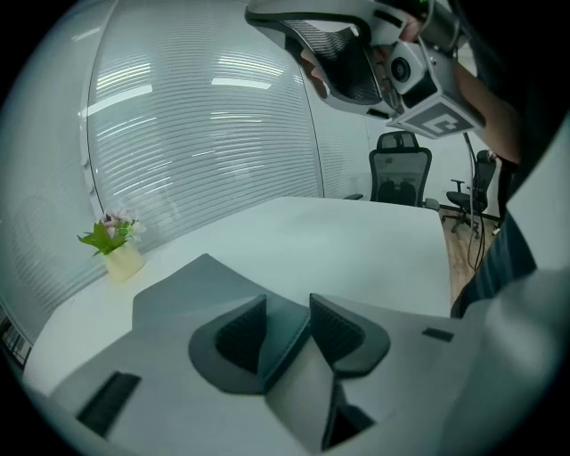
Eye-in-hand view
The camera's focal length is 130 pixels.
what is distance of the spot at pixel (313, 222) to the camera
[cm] About 30.7 centimeters.
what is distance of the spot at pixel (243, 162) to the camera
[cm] About 50.4 centimeters.
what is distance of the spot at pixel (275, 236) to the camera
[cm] About 27.8 centimeters.
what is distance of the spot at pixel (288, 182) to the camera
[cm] About 66.4 centimeters.
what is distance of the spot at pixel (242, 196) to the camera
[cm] About 53.6 centimeters.
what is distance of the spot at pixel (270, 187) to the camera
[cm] About 60.8 centimeters.
